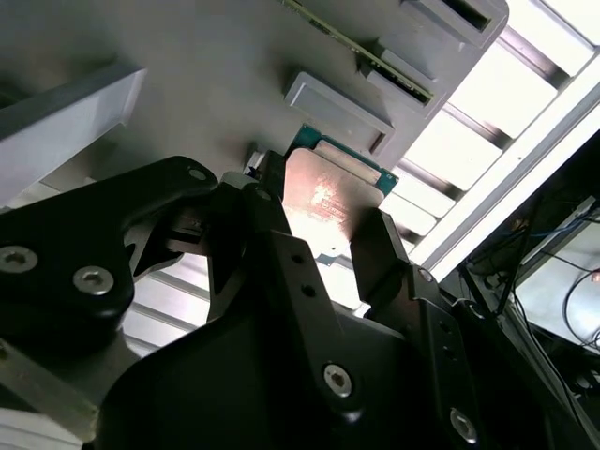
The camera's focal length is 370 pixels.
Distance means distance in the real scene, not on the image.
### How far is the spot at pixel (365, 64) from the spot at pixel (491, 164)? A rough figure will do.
10 cm

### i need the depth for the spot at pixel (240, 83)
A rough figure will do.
19 cm

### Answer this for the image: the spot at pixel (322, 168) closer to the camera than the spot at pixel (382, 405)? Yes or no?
no

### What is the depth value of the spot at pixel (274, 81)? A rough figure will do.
19 cm

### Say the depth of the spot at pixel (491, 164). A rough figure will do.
22 cm

